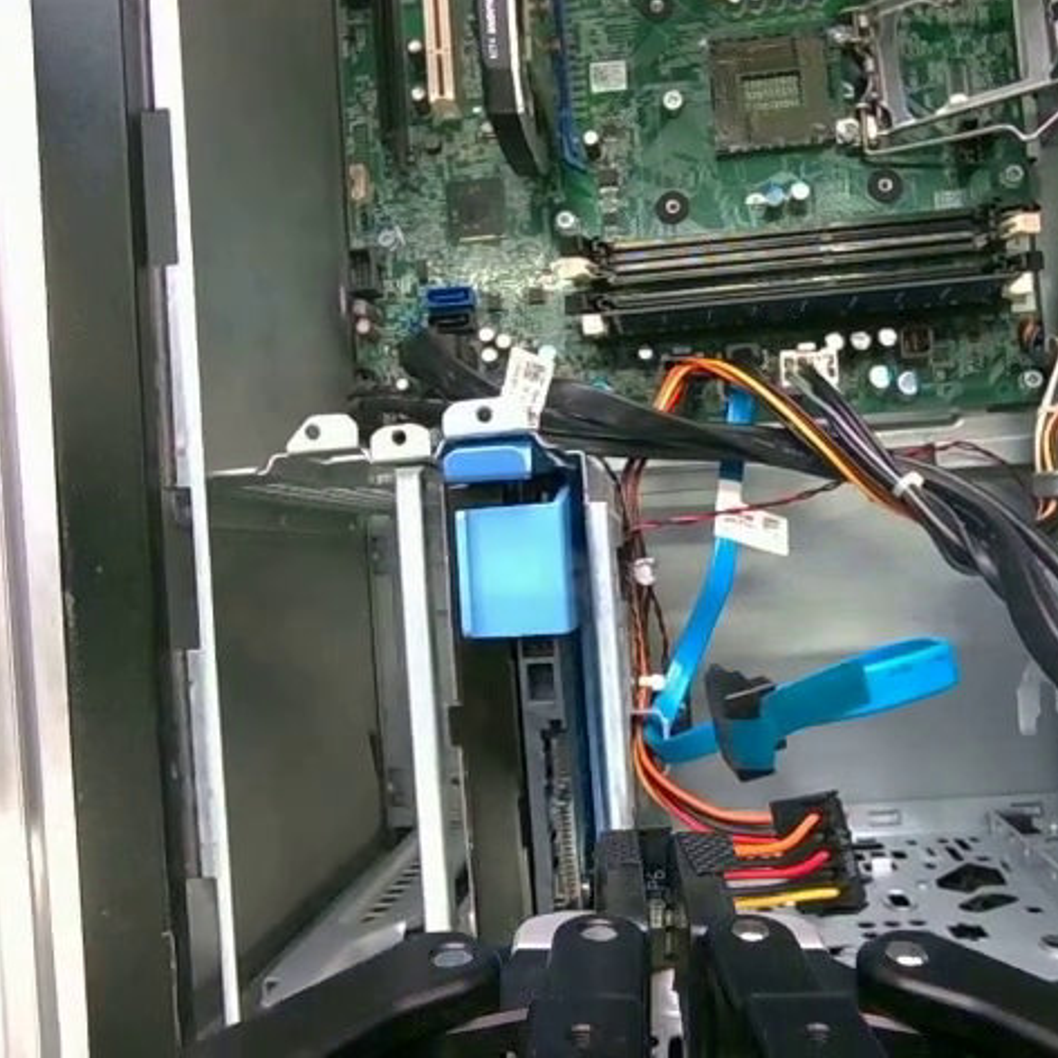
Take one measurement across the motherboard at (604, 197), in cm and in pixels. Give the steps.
Actual span ≈ 24.4 cm
Opposite edges: (348, 197), (1032, 197)
Span in the image = 1032 − 348 = 684 px
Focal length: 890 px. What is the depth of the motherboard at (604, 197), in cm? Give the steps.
Depth = focal length × actual span ÷ span in the image = 890 × 24.4 ÷ 684 = 31.7 cm
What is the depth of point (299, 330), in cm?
27.8
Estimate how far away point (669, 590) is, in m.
0.330
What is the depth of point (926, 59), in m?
0.311
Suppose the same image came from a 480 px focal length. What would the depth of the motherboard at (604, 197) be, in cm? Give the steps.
Depth = focal length × actual span ÷ span in the image = 480 × 24.4 ÷ 684 = 17.1 cm
